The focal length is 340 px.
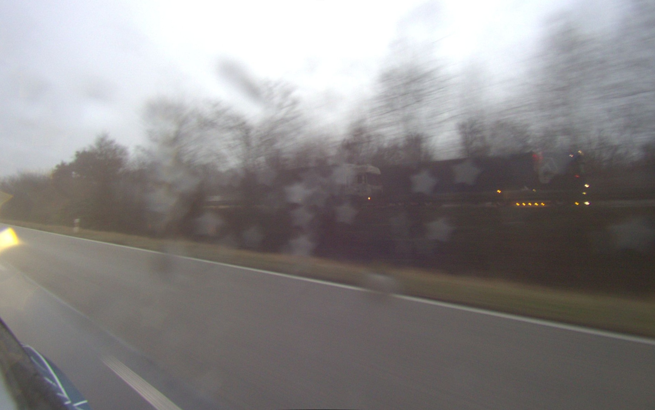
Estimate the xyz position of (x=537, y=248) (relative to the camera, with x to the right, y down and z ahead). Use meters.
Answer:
(4.94, 0.99, 7.82)

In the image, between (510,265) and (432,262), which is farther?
(432,262)

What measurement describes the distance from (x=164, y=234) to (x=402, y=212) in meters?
14.8

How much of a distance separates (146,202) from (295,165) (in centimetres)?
1363

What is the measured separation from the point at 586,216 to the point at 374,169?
604 cm

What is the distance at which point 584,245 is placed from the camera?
7.51 m

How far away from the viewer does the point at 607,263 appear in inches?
288

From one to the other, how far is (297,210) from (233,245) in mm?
4055

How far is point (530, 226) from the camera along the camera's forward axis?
807 cm

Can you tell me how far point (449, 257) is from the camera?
9.20m

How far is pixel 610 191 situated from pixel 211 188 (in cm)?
1741

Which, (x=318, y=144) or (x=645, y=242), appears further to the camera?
(x=318, y=144)

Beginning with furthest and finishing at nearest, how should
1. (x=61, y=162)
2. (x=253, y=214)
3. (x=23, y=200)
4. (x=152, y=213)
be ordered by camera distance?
1. (x=23, y=200)
2. (x=61, y=162)
3. (x=152, y=213)
4. (x=253, y=214)

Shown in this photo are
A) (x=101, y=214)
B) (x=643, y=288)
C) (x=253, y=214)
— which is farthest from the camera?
(x=101, y=214)

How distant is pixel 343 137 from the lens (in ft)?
43.8

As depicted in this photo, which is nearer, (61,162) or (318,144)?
(318,144)

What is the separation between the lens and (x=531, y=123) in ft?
35.1

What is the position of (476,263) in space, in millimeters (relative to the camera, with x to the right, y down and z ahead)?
(4094, 1539, 9059)

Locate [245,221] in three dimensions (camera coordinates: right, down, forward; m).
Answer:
(-3.38, 0.76, 14.99)

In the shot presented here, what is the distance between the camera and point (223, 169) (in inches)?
767

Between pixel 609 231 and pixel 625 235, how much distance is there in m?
0.26

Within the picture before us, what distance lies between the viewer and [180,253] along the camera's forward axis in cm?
1124

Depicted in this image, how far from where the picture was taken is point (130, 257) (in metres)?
10.6
